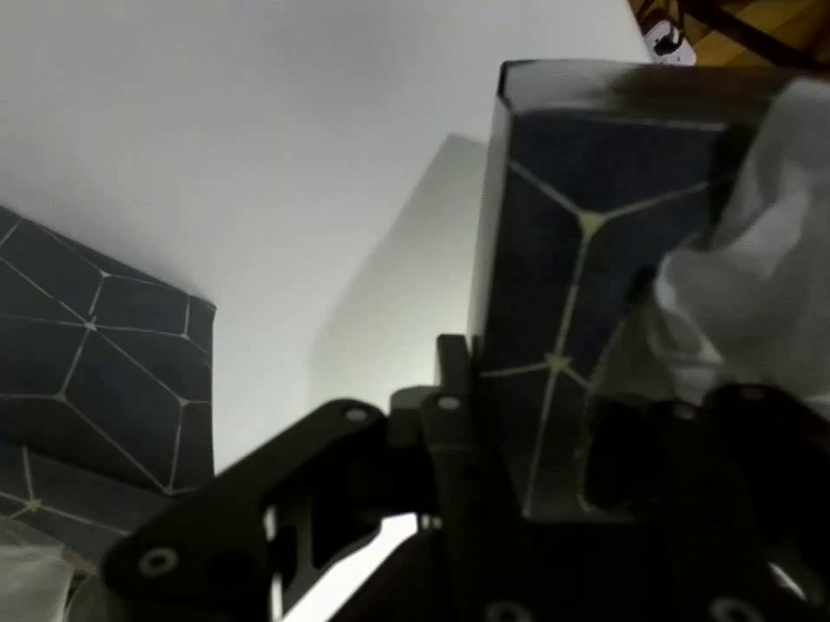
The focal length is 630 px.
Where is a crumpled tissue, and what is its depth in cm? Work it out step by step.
Pixel: (780, 276)
Opposite edges: (753, 382), (822, 82)
Size in the image = sqrt((822 - 753)^2 + (382 - 82)^2) = 308 px
Real size ≈ 5.6 cm
Depth = focal length * real size / size in the image = 630 * 5.6 / 308 = 11.5 cm
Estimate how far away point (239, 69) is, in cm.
25.3
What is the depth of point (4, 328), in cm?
19.9
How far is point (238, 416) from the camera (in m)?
0.34
